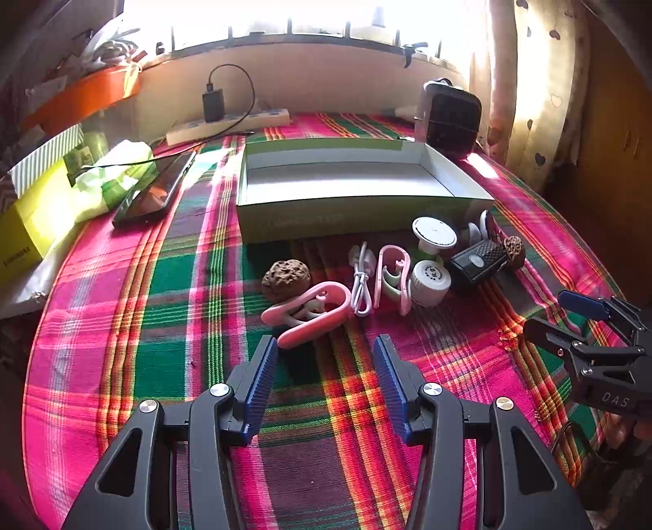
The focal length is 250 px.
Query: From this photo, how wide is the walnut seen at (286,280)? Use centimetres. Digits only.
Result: 2.8
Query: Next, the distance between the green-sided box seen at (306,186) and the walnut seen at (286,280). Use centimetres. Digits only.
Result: 14.8
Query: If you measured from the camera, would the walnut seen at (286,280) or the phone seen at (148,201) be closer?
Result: walnut
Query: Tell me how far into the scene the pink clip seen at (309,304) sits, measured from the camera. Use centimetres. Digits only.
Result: 14.1
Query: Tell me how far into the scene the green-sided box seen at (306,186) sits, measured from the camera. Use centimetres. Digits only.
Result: 25.0
